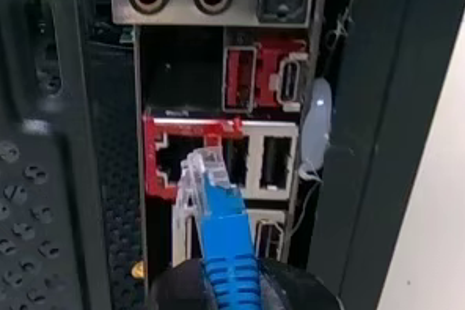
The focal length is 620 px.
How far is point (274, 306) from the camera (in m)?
0.078
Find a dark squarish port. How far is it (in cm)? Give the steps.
Position in the image: (275, 145)
Edge pixels: (273, 187), (278, 137)
Span in the image = √((278 − 273)² + (187 − 137)²) = 50 px
Real span ≈ 1.1 cm
Depth = focal length × real span ÷ span in the image = 620 × 1.1 ÷ 50 = 13.6 cm
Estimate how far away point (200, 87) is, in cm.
12.6
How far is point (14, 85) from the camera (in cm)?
11.7
